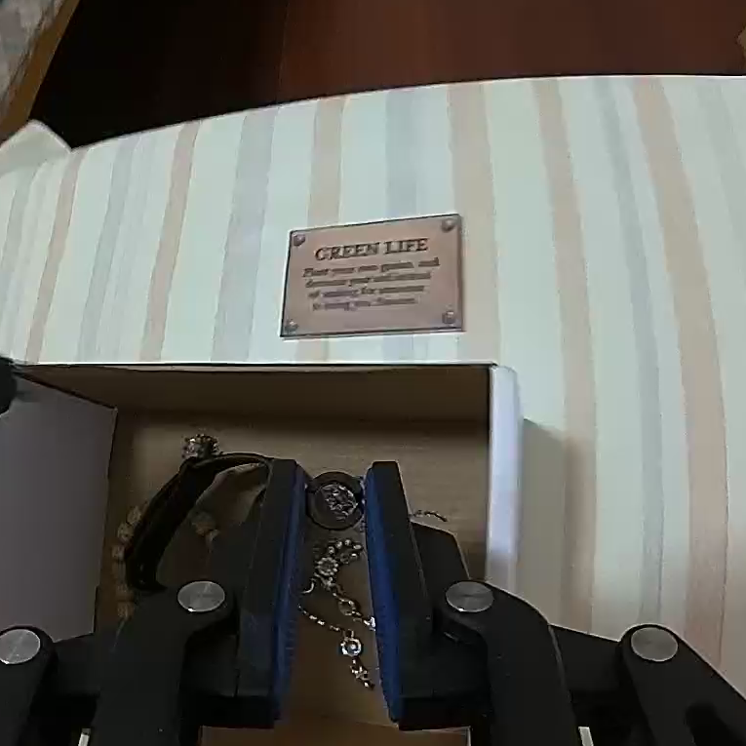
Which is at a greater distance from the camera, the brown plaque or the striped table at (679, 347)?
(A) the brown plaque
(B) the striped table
(A)
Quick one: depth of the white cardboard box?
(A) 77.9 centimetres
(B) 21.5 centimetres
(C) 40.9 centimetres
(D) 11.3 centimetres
(B)
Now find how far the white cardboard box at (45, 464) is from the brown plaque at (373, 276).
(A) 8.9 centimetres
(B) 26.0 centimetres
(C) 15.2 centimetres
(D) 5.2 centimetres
(C)
